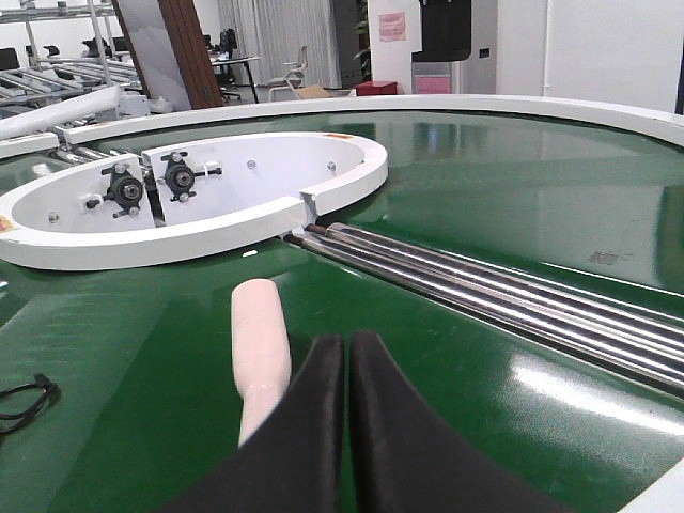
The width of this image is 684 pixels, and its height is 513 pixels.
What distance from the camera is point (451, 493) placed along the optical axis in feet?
0.22

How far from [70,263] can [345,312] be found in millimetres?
354

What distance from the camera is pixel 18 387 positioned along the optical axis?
429 mm

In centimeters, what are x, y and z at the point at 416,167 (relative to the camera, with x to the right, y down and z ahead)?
(13.2, -13.1, 95.4)

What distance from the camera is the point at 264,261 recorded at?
2.041 feet

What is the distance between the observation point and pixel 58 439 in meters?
0.37

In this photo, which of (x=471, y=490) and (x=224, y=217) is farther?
(x=224, y=217)

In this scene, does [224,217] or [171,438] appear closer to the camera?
[171,438]

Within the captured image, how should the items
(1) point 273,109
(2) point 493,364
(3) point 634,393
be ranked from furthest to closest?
(1) point 273,109, (2) point 493,364, (3) point 634,393

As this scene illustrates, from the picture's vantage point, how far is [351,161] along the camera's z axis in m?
0.99

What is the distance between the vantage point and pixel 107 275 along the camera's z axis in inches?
24.30

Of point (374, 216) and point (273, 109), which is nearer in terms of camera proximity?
point (374, 216)

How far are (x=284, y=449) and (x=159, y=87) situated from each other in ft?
7.77

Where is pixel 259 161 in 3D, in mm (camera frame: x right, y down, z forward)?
(-184, -171, 1163)

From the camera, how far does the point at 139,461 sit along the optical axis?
347 millimetres

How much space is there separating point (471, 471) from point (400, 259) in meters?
0.53

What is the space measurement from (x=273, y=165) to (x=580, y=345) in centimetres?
85.0

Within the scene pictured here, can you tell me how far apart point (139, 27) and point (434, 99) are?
1.29m

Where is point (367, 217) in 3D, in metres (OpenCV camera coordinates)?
(0.034, -0.031, 0.741)

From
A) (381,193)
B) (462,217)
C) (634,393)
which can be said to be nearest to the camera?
(634,393)

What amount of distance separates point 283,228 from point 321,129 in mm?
770

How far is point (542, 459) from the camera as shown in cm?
31.3

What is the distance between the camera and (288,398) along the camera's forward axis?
9.7cm
